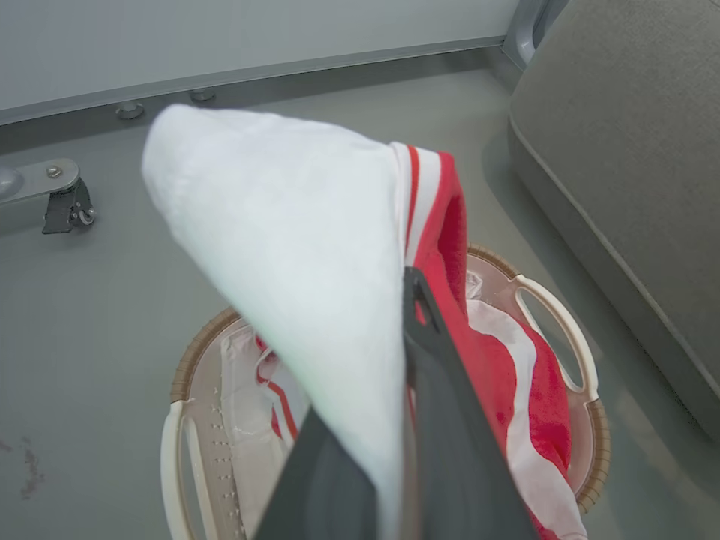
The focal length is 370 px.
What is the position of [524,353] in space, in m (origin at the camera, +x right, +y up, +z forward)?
(0.130, -0.066, 0.279)

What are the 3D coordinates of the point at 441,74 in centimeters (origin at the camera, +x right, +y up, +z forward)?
(15.9, 38.1, 68.3)

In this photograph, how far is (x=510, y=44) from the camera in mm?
638

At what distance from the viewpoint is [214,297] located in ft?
1.448

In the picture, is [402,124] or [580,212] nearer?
[580,212]

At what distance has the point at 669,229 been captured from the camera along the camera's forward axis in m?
0.317

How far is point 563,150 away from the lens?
0.400m

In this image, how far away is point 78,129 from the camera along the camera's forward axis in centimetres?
54.0

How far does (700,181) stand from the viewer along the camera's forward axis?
0.282m

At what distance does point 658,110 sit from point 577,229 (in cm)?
16.2

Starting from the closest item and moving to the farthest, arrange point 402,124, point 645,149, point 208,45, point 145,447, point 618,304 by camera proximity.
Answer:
point 645,149, point 145,447, point 618,304, point 208,45, point 402,124

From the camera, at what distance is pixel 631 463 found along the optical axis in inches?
15.45

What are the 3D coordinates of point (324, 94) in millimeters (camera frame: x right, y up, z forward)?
(-60, 305, 623)

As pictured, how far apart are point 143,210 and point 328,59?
0.349 m

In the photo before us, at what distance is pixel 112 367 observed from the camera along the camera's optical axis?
399mm

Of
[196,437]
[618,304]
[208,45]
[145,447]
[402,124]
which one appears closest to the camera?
[196,437]

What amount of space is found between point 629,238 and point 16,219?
71.9 cm

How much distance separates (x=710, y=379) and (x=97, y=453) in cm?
60.0

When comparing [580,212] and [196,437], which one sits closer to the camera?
[196,437]

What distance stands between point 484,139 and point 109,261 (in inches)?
23.04

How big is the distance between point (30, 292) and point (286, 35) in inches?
17.87

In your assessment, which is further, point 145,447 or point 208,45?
point 208,45

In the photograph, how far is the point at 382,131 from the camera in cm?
59.3
